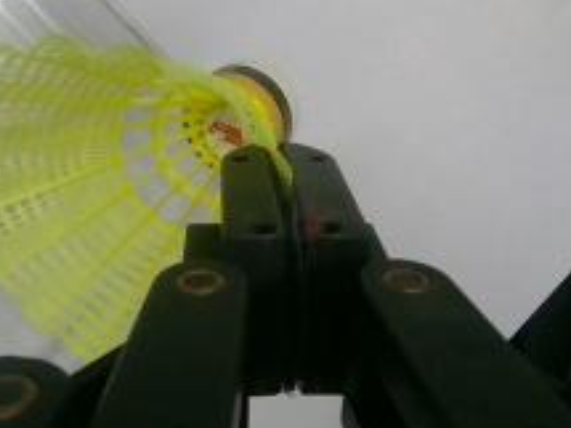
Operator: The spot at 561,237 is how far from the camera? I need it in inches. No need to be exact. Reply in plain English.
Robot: The estimated depth of the spot at 561,237 from the camera is 12 in.
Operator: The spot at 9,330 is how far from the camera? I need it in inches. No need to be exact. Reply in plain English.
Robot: The estimated depth of the spot at 9,330 from the camera is 9 in.
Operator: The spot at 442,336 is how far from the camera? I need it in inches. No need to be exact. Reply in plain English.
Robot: The estimated depth of the spot at 442,336 from the camera is 3 in.
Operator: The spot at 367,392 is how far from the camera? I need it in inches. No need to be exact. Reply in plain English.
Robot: The estimated depth of the spot at 367,392 from the camera is 3 in.
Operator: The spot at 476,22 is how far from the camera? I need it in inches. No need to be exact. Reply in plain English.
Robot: The estimated depth of the spot at 476,22 from the camera is 11 in.
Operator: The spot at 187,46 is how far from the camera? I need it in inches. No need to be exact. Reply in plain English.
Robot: The estimated depth of the spot at 187,46 from the camera is 10 in.
